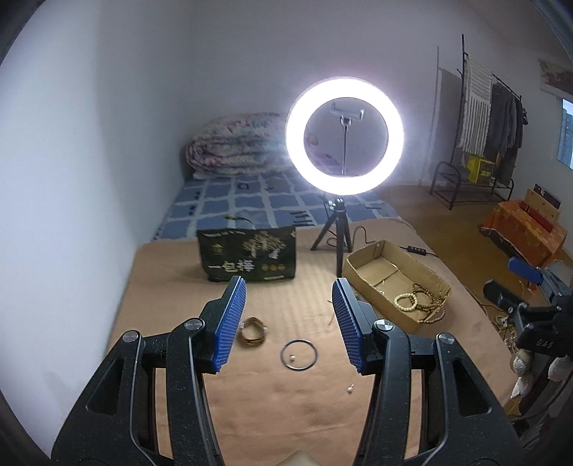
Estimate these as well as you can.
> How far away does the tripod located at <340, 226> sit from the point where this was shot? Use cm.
approx. 55 cm
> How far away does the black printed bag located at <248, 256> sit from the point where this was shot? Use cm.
approx. 52 cm
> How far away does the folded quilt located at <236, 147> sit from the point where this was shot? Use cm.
approx. 113 cm
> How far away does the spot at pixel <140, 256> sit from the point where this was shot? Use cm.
approx. 58 cm
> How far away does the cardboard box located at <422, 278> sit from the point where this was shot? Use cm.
approx. 50 cm
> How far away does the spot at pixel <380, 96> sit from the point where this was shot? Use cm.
approx. 37 cm
